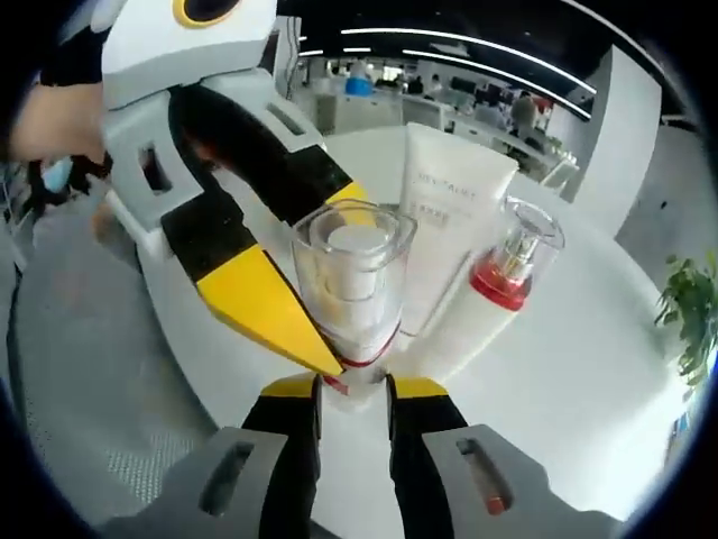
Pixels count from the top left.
> What is the distance between the camera and pixel 192,207?
A: 9.3 centimeters
B: 5.2 centimeters
B: 5.2 centimeters
> Give me the range from the camera to the white tube seen at 443,208.
A: 23.0 centimeters
B: 12.1 centimeters
B: 12.1 centimeters
> whats closer to the camera pixel 500,365 or pixel 438,182
A: pixel 438,182
B: pixel 500,365
A: pixel 438,182
> Report the depth value at pixel 331,129.
A: 314.1 centimeters
B: 1234.1 centimeters
C: 622.6 centimeters
A: 314.1 centimeters
> Can you tell how far pixel 491,395 is from the camera?
A: 12.2 centimeters
B: 8.1 centimeters
C: 27.7 centimeters
D: 18.4 centimeters
D: 18.4 centimeters
